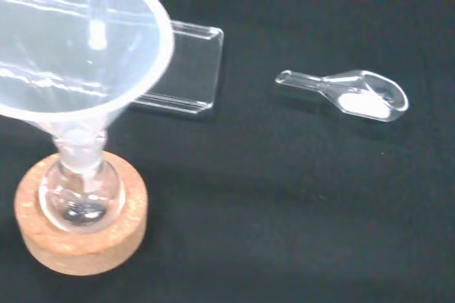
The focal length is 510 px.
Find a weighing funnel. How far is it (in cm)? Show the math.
Pixel: (350, 90)
Edge pixels: (279, 74), (408, 104)
Span in pixels = √((408 − 279)² + (104 − 74)²) = 132 px
Real span ≈ 10.9 cm
Distance from the camera = focal length × real span ÷ span in pixels = 510 × 10.9 ÷ 132 = 42.1 cm
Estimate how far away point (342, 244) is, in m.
0.357
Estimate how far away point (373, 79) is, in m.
0.437
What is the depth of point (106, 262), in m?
0.316
